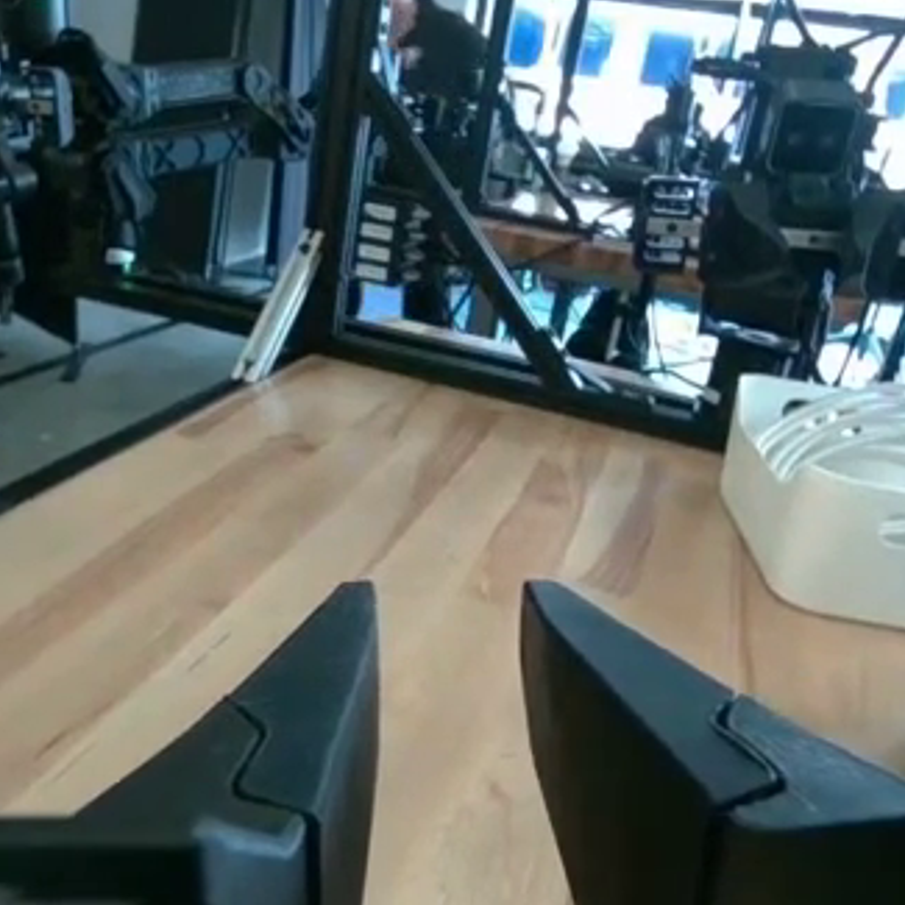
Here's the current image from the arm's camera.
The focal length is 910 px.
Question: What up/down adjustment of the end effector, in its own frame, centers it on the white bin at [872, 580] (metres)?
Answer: 0.161 down

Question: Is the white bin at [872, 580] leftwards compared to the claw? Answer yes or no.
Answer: no

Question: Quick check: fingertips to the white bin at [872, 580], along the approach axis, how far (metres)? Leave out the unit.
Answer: 0.328

